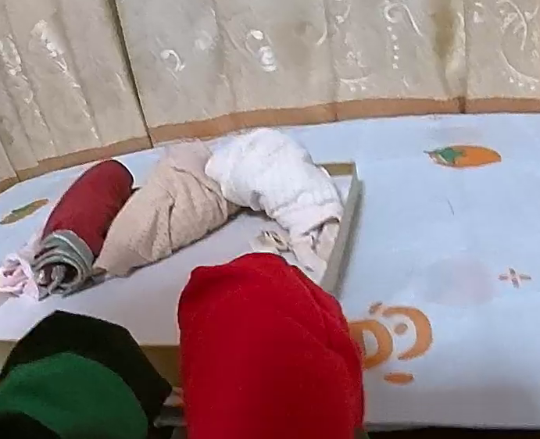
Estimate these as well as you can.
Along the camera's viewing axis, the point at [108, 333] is 17.5cm out.
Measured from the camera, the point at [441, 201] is 38.1cm away.
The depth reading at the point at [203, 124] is 77.0cm.
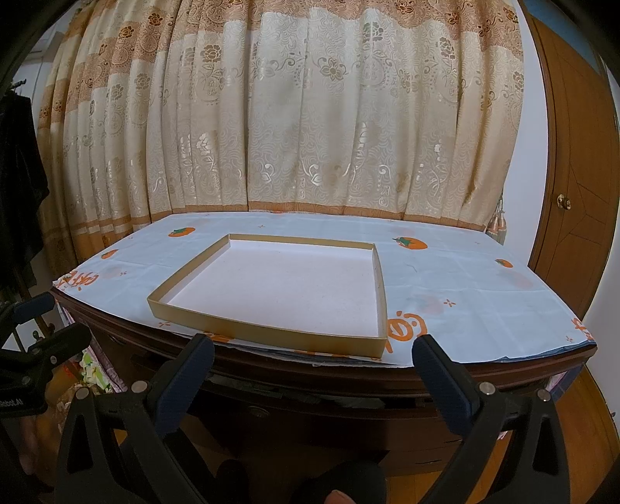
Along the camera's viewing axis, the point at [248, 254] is 45.8cm out.
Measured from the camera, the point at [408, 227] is 64.6cm away.
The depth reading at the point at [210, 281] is 36.6cm.
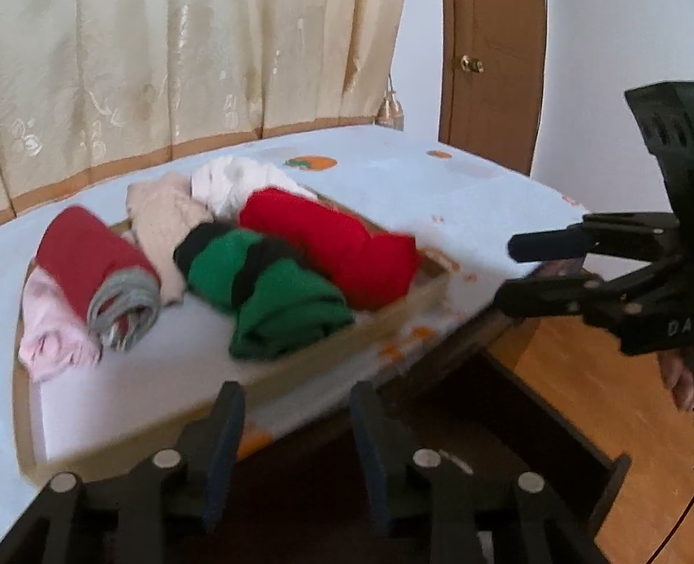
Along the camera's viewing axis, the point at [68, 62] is 34.9cm out.
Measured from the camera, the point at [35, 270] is 22.5cm away.
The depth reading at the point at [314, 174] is 49.0cm.
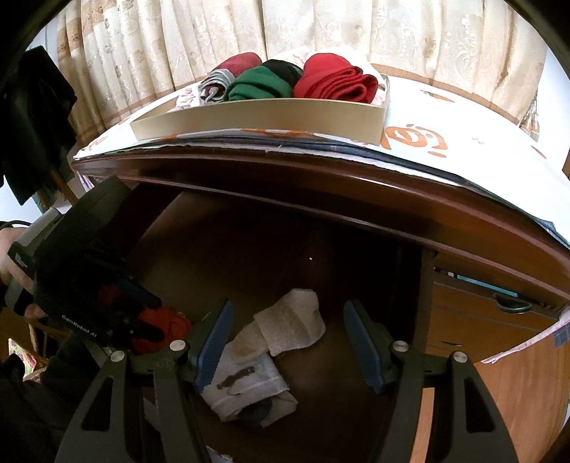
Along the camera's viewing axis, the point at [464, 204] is 9.3cm out.
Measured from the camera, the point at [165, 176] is 18.5cm away.
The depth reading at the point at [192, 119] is 15.4cm.
